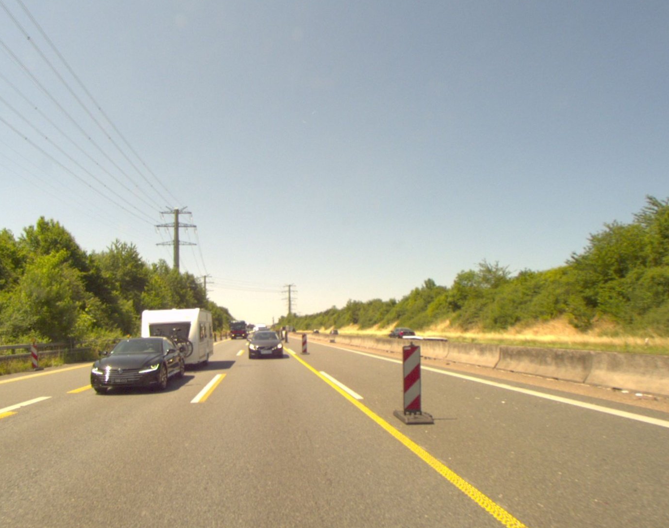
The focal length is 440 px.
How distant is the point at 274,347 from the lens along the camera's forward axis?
905 inches

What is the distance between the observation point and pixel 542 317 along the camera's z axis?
52.0 meters

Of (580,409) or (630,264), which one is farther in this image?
(630,264)

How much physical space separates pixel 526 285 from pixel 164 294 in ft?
155

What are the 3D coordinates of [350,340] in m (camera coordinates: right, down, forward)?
(1.01, 6.75, 38.93)

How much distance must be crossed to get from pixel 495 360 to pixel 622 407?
6.69 metres

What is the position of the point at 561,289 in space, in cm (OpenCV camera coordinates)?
(2320, 320, 5214)

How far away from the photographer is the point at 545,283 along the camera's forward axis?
183ft

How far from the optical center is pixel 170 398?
10025mm

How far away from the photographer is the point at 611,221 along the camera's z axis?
4771cm

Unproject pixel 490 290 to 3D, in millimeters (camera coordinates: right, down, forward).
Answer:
(20936, 4219, 67472)

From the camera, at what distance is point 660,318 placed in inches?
1425

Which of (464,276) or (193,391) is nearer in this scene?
(193,391)

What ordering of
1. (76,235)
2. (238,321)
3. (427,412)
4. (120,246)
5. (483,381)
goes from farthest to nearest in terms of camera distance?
(238,321), (120,246), (76,235), (483,381), (427,412)

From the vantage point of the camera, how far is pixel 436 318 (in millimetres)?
80808

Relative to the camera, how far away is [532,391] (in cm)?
1087

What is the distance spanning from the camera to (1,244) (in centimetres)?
2900

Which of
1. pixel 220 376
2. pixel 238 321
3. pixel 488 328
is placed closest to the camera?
pixel 220 376

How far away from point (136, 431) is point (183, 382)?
685 cm

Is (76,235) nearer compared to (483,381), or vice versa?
(483,381)

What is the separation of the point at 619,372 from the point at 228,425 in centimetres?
871

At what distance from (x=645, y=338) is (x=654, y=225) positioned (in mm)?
12185

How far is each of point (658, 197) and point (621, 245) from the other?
10878 millimetres
